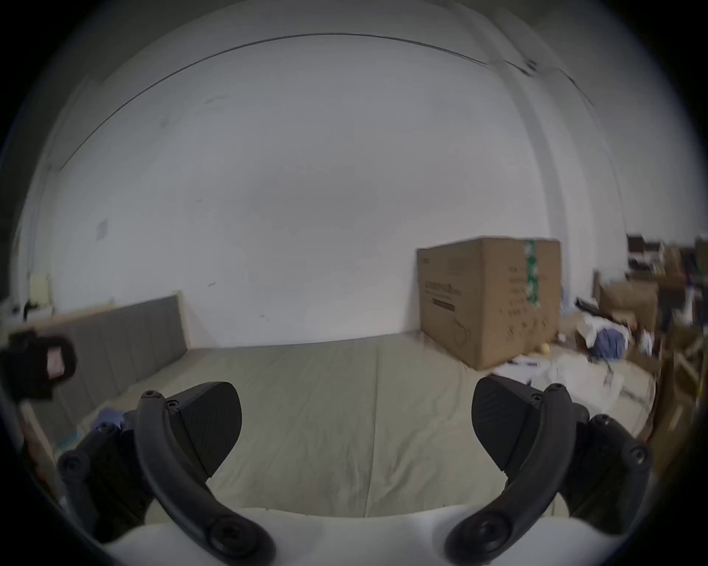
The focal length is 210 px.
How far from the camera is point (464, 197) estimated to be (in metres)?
1.210

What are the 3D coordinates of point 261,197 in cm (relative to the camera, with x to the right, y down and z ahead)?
(-53.5, -49.8, 108.0)

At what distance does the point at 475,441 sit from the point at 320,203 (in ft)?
4.013

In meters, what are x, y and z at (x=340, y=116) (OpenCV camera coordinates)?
(-0.088, -1.080, 1.082)

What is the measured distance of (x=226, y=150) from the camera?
1017 millimetres

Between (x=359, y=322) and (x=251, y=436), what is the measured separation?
85.8 centimetres

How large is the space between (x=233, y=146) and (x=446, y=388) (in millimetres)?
1688

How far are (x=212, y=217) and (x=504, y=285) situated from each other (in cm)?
150.9

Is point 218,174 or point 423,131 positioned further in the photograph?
point 423,131

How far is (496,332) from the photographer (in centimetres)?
63.7

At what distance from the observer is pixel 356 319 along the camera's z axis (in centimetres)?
119.3

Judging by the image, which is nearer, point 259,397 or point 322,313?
point 259,397

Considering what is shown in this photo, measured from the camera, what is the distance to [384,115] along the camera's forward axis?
1108 mm

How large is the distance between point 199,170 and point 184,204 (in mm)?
246

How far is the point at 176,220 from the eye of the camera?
1012 millimetres

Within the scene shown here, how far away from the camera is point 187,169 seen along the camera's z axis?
988 mm

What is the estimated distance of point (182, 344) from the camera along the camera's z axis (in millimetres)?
976

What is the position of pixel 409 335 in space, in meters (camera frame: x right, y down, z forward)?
(0.319, 0.298, 1.151)

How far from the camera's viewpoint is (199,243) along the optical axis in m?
1.051

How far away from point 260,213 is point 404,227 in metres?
0.845

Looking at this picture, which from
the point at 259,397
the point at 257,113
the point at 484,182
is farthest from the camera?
the point at 484,182

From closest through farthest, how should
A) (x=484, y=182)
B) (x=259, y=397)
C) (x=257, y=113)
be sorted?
(x=259, y=397) < (x=257, y=113) < (x=484, y=182)

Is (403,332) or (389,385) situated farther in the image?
(403,332)
